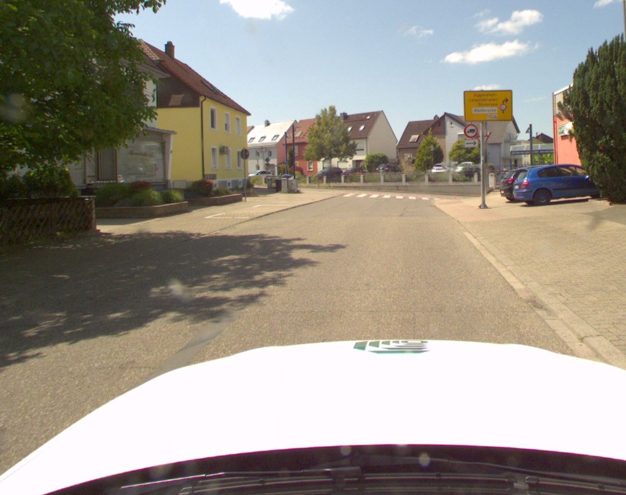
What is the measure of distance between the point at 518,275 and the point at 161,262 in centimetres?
642

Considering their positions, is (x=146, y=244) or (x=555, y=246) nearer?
(x=555, y=246)

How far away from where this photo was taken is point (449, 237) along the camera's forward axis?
9.86 m

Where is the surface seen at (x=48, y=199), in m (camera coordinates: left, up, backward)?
(7.14, 1.41, -13.85)

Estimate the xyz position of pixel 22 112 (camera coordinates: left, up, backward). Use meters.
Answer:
(5.37, 2.56, -9.24)

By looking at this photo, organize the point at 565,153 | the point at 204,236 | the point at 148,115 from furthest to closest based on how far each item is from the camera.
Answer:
the point at 565,153
the point at 204,236
the point at 148,115

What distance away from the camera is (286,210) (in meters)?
20.9

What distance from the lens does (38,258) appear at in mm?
10127

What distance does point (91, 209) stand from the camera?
13.9 meters

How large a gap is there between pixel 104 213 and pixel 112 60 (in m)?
8.60

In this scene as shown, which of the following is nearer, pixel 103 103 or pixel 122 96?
pixel 103 103

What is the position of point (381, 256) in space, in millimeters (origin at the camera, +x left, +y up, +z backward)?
(-1219, -157, -8003)

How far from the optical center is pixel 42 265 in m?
9.48

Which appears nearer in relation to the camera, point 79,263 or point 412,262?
point 412,262

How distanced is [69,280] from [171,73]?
28.2 m

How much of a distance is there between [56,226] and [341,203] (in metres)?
15.8

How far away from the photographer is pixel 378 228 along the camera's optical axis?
39.2ft

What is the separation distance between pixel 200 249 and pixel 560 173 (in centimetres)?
1250

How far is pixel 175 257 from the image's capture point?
9632 mm

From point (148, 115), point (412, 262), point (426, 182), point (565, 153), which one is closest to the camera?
point (412, 262)

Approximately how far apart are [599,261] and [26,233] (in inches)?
475

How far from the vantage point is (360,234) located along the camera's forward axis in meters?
10.9

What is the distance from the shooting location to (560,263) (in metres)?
6.61
